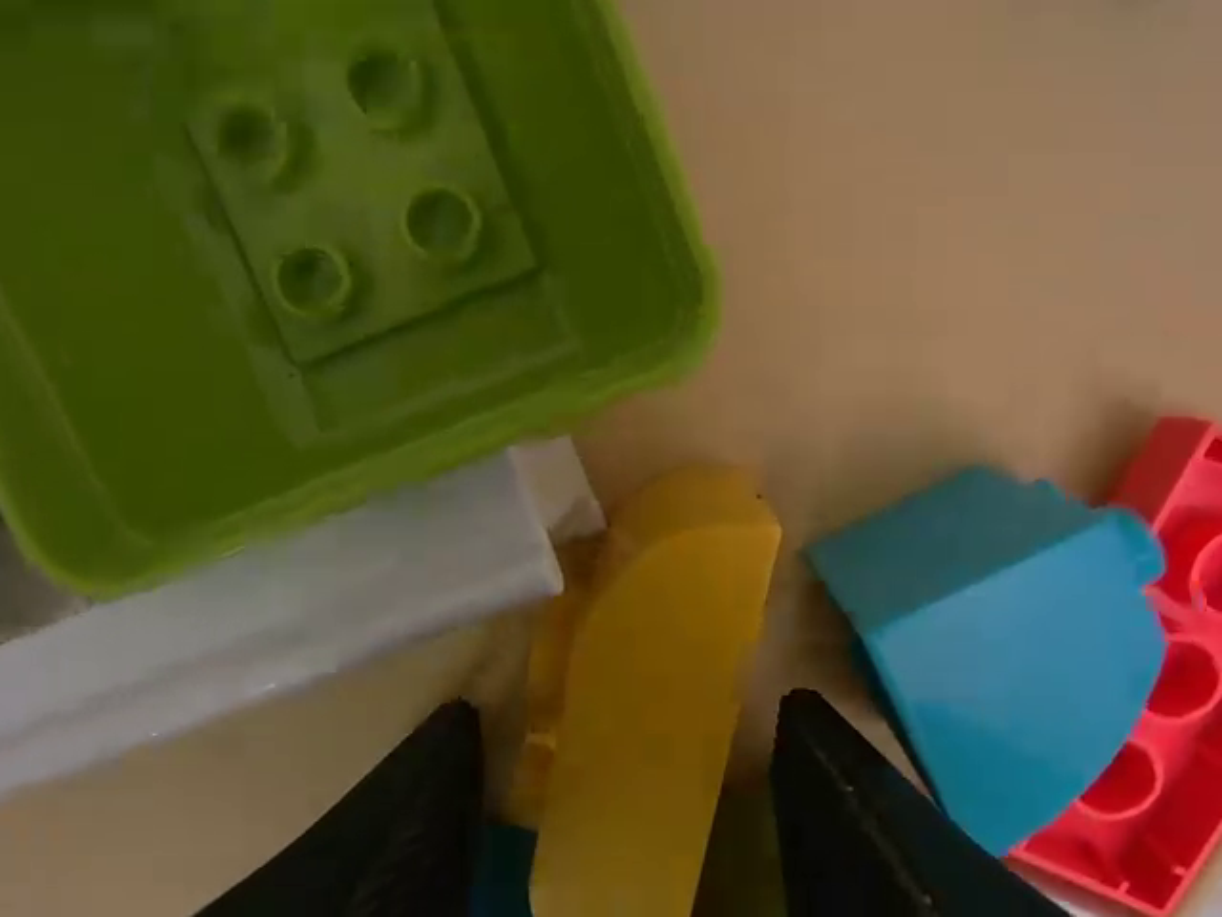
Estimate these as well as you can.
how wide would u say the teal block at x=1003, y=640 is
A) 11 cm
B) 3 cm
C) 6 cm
B
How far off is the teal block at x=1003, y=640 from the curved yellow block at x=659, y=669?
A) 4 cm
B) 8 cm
A
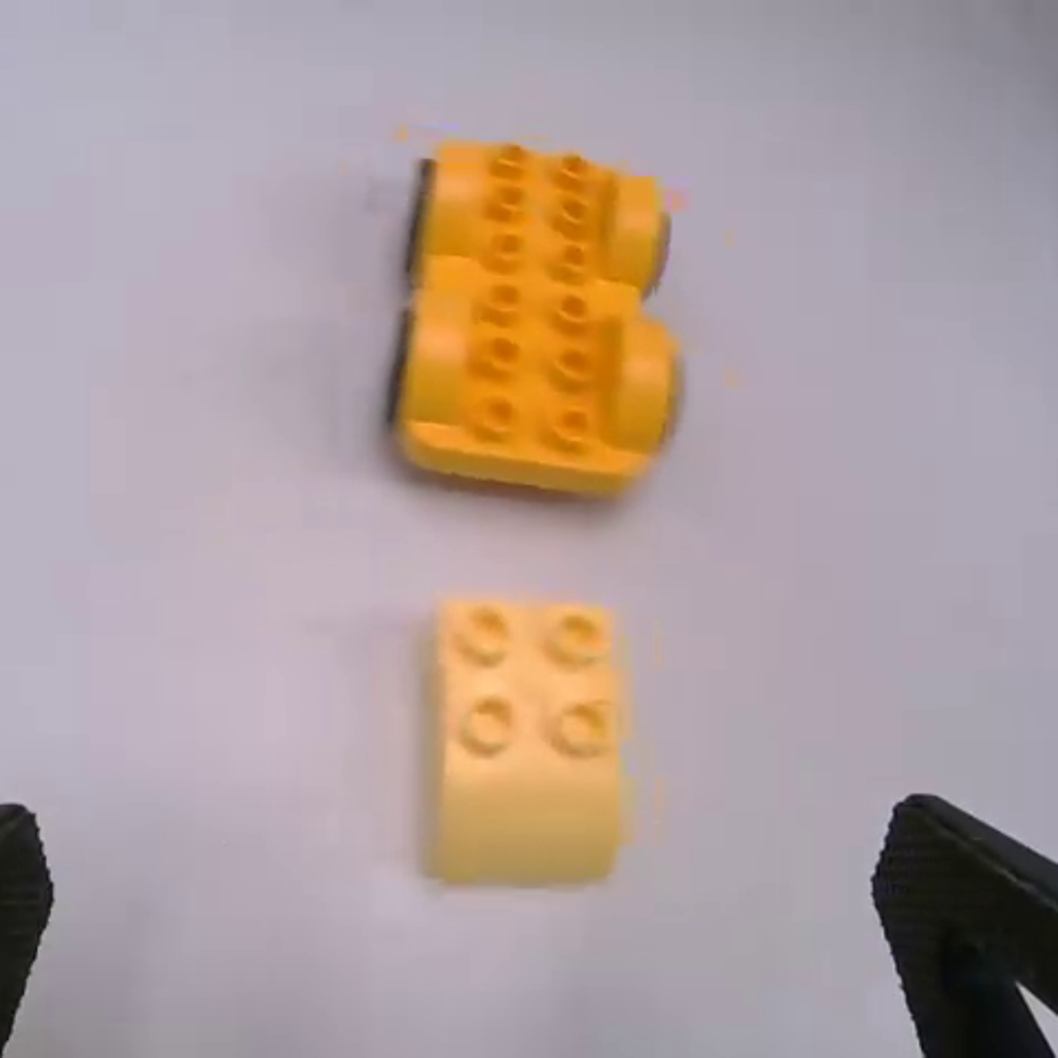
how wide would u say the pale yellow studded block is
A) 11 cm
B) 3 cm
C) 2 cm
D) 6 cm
B
